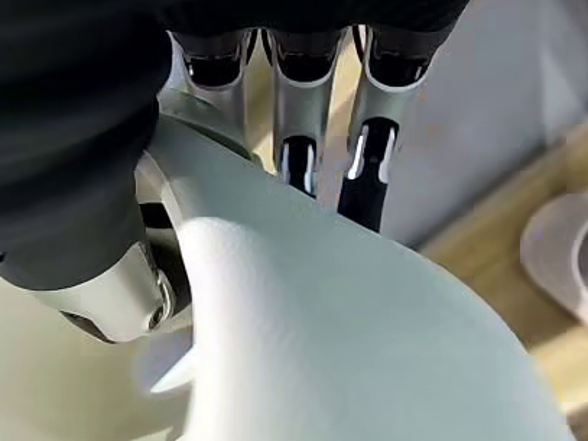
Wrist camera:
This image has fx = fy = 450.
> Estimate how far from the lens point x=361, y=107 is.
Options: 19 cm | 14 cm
14 cm
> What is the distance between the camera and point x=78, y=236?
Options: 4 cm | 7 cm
7 cm
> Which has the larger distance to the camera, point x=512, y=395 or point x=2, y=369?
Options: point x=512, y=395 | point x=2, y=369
point x=2, y=369
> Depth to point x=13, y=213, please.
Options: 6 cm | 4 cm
6 cm
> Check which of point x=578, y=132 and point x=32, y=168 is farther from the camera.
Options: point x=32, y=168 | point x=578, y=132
point x=578, y=132
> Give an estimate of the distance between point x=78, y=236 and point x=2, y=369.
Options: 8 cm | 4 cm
8 cm
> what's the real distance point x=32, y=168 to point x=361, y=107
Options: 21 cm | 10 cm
10 cm
